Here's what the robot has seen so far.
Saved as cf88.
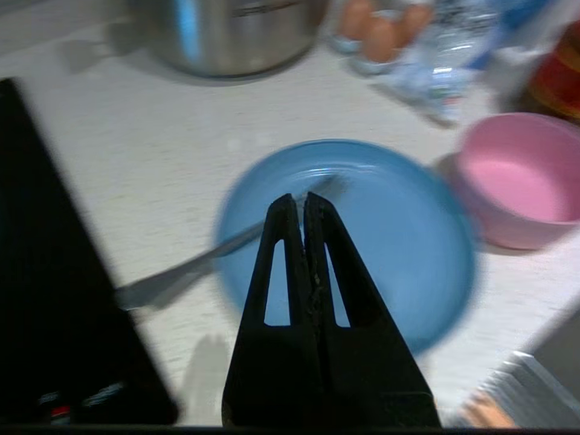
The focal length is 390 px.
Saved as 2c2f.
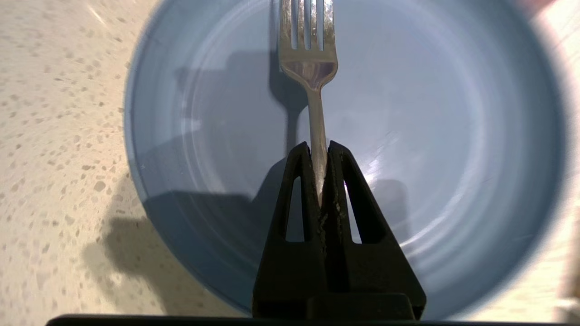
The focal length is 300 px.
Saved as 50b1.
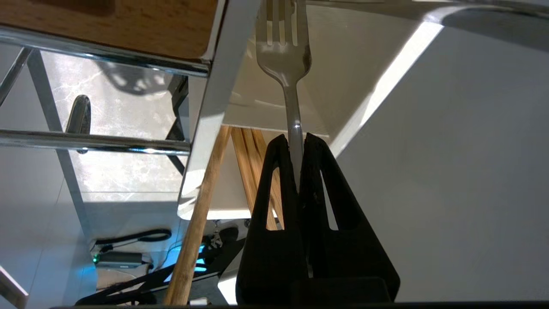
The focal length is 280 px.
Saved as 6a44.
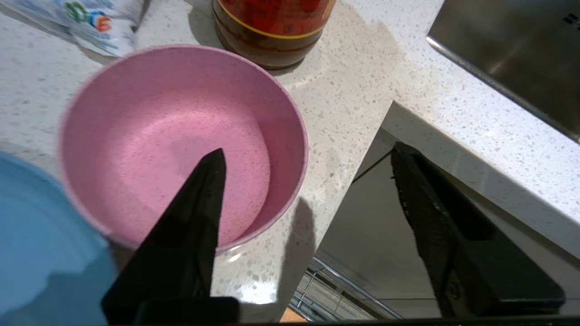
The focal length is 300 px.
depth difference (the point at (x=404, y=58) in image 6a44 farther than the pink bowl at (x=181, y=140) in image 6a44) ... 8 cm.
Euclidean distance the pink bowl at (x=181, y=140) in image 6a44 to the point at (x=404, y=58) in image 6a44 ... 22 cm.
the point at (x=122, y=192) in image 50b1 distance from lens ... 114 cm.
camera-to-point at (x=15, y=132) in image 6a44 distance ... 18 cm.
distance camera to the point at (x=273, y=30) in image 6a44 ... 19 cm.
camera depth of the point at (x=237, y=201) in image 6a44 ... 19 cm.
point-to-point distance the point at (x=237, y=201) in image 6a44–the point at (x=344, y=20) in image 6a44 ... 21 cm.
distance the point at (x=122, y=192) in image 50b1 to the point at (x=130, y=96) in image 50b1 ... 51 cm.
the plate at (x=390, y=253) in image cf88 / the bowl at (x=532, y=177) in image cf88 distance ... 15 cm.
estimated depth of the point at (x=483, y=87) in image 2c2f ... 15 cm.
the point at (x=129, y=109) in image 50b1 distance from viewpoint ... 83 cm.
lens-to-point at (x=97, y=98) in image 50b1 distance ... 78 cm.
